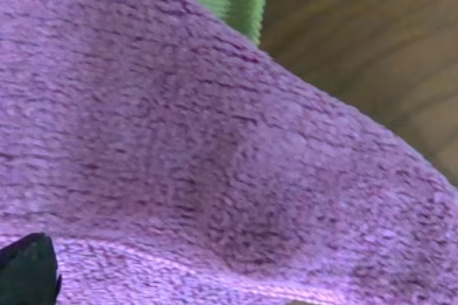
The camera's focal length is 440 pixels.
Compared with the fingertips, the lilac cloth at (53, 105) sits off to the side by 5.5 centimeters left.
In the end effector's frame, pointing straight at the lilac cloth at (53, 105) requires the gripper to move up.
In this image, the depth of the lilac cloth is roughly 11.8 centimeters.
